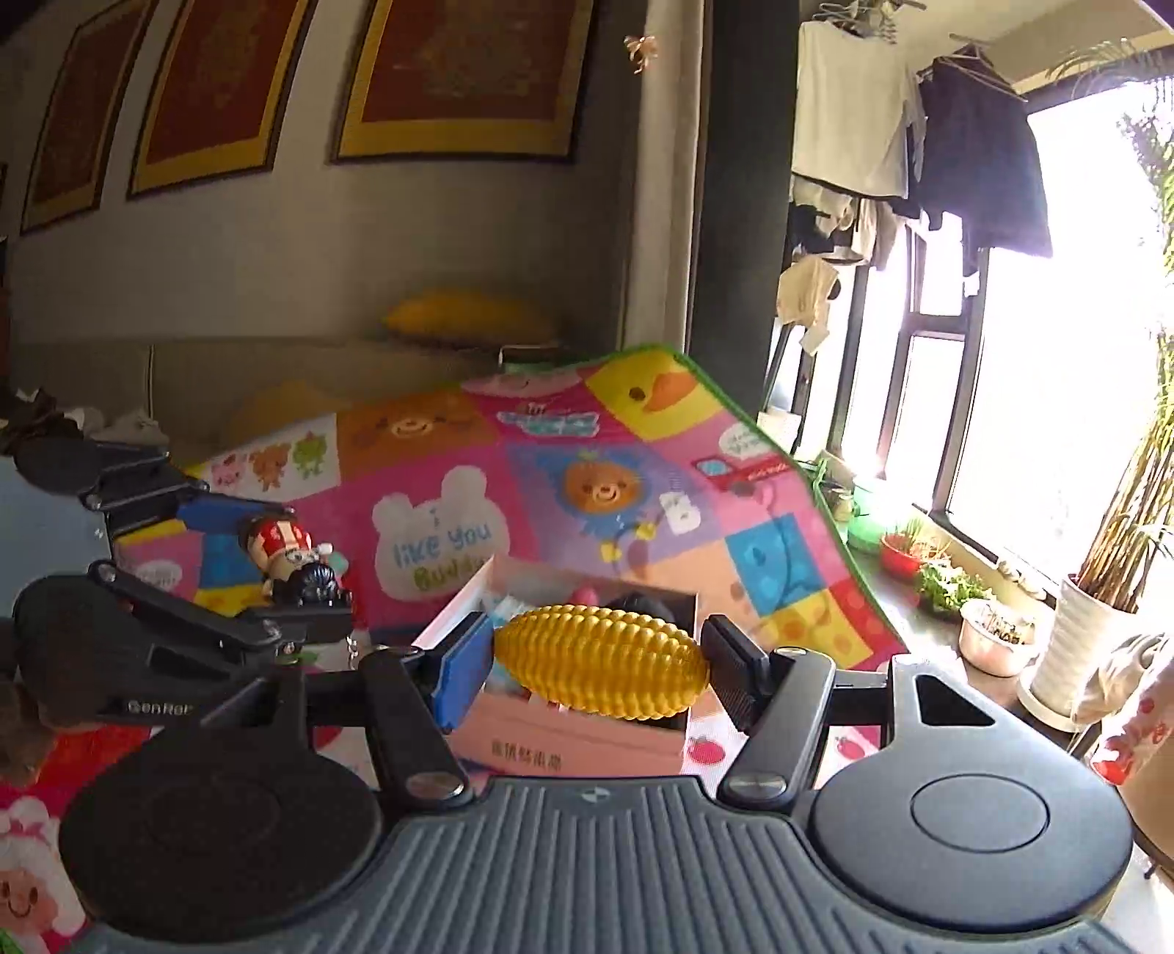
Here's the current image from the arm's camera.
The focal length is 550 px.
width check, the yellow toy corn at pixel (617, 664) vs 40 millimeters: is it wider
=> no
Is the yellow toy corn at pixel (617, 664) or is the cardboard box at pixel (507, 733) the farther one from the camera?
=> cardboard box
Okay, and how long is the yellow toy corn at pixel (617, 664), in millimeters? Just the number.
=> 51
